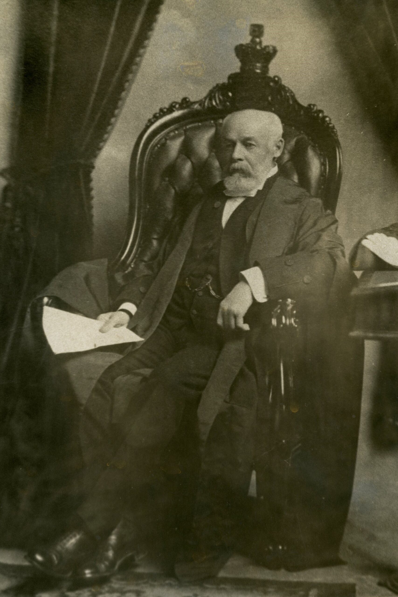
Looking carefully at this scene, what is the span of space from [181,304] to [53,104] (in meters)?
1.36

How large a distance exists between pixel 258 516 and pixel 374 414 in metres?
0.79

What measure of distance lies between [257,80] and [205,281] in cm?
118

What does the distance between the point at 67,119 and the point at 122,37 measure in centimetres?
56

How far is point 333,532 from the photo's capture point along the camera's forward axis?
9.82 feet

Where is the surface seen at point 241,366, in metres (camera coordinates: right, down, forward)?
(0.22, 0.35, 3.08)

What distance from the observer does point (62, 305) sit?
3.31m

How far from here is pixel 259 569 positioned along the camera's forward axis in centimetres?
293

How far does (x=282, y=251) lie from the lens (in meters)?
3.19

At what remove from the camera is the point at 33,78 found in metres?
3.40

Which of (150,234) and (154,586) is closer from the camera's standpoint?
(154,586)

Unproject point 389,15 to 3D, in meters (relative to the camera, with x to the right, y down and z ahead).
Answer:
(1.09, -1.62, 3.43)

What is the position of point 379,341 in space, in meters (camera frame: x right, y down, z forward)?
(0.95, 0.22, 3.14)

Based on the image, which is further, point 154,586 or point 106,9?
point 106,9

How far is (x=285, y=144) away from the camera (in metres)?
3.37

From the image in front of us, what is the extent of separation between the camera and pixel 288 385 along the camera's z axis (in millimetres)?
3031

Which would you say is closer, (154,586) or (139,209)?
(154,586)

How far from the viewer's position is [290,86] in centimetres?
340

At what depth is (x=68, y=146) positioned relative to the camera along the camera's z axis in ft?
11.3

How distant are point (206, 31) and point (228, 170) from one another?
0.82 m

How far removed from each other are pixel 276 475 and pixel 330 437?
1.14ft
